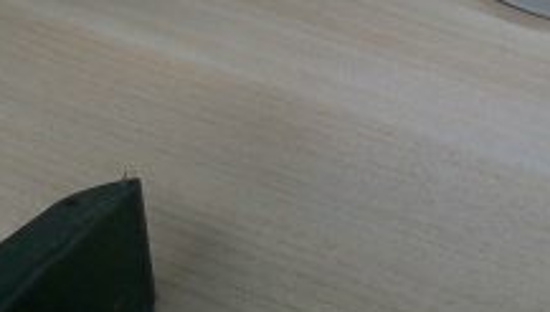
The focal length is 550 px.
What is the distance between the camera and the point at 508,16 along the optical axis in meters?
0.120

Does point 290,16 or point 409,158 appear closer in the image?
point 409,158

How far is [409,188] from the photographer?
0.104 meters

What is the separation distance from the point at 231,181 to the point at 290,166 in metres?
0.012

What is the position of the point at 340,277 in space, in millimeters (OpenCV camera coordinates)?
(12, 22, 98)

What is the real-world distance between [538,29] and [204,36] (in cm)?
7.6

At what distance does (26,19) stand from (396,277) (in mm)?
103

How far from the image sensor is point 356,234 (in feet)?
0.333

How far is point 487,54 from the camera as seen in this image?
0.116 m

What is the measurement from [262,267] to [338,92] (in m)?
0.040

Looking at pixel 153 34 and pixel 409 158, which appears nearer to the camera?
pixel 409 158

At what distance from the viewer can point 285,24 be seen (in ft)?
0.418

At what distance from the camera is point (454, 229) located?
0.099 meters

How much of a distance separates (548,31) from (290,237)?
0.074m

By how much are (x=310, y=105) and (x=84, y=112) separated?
0.047 meters

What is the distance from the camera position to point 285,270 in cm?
10.0

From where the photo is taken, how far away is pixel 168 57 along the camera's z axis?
127 millimetres

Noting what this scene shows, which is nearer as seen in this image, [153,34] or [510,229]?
[510,229]

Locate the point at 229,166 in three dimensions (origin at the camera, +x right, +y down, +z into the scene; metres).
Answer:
(-0.009, 0.002, 0.112)

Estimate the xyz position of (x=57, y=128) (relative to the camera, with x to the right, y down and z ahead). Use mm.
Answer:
(-44, -6, 122)

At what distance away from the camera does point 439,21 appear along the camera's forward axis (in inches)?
4.81
